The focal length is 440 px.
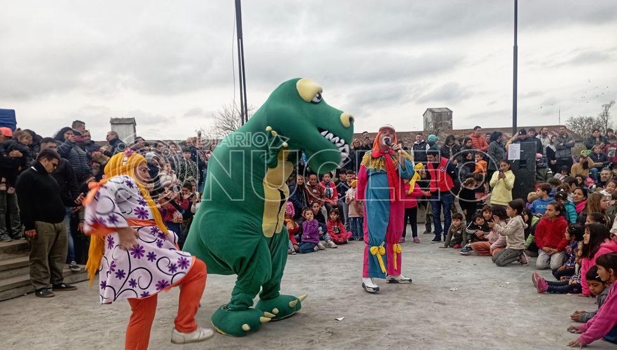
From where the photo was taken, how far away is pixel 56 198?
520 cm

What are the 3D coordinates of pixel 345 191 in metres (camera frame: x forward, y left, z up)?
(9.17, -0.77, -0.35)

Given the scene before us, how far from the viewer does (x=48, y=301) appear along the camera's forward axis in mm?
4828

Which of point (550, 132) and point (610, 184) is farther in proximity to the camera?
point (550, 132)

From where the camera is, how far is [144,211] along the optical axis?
112 inches

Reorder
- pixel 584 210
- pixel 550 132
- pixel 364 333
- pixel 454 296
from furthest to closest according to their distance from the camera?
pixel 550 132, pixel 584 210, pixel 454 296, pixel 364 333

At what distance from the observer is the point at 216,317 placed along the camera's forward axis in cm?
366

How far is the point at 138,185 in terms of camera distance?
2.95 m

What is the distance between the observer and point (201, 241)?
12.1ft

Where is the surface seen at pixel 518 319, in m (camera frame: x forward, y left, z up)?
(3.72, -1.75, -1.21)

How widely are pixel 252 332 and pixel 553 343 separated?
2.26 metres

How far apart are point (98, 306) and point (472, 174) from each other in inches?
257

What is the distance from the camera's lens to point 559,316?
379 cm

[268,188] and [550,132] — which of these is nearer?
[268,188]

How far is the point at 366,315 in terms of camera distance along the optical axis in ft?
12.9

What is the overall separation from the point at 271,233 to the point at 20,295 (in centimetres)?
340

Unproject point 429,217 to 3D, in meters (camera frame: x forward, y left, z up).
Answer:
(9.23, -2.50, -0.88)

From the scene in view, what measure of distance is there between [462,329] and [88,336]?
306 centimetres

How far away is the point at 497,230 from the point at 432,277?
5.23 ft

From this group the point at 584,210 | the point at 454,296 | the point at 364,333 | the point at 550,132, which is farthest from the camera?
the point at 550,132

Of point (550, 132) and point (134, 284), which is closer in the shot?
point (134, 284)

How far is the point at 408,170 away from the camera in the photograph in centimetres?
491

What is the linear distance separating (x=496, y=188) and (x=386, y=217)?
4.06m
